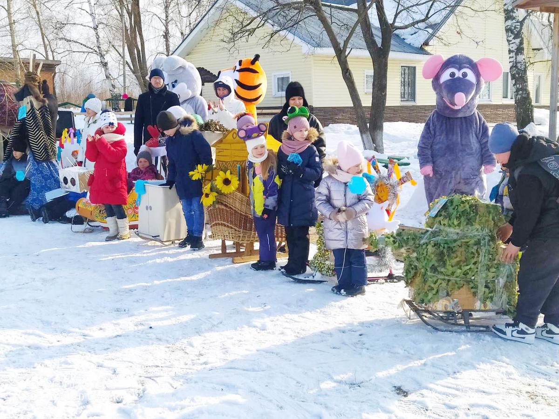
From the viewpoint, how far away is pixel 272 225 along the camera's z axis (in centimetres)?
583

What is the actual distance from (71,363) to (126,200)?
3783 millimetres

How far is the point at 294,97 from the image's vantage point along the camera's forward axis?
6.49 metres

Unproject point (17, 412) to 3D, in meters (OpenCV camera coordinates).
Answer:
(-1.42, 1.10, 3.06)

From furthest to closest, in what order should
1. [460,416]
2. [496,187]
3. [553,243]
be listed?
[496,187] → [553,243] → [460,416]

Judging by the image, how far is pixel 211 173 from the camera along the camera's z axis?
6430 mm

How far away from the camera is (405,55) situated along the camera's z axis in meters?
21.4

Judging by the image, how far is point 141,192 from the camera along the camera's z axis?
279 inches

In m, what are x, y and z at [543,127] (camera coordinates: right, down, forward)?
(9.89, -3.08, 21.22)

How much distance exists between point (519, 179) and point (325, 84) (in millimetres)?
17320

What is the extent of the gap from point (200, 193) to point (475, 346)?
3736 mm

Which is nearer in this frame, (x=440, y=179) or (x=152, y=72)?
(x=440, y=179)

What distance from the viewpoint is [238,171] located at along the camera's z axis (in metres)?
6.27

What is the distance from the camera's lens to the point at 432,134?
550cm

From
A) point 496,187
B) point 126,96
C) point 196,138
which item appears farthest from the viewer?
point 126,96

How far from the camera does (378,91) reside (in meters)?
13.6

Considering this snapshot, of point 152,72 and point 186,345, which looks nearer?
point 186,345

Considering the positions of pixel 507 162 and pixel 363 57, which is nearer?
pixel 507 162

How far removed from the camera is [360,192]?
4.84 meters

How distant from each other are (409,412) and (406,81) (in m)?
21.7

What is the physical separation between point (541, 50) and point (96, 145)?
24074 millimetres

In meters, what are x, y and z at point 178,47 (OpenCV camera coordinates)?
(-4.27, -6.82, 23.86)

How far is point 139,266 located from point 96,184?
5.43 feet
